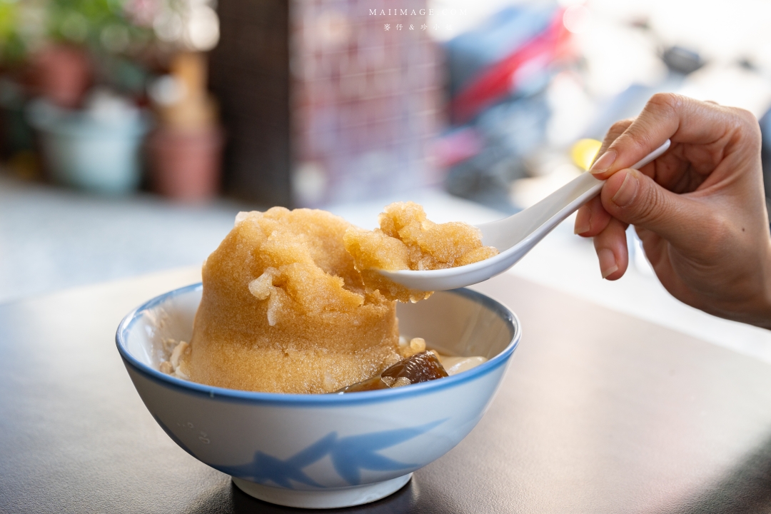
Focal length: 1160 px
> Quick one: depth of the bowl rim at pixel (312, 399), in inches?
about 14.9 inches
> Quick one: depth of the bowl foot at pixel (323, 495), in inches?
about 16.4 inches
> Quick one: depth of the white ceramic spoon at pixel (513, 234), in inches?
about 19.7 inches
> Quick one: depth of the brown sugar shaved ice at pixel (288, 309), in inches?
about 17.0 inches
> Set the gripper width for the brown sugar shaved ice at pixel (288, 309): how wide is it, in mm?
about 74 millimeters
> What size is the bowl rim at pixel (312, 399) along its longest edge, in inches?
about 5.0 inches
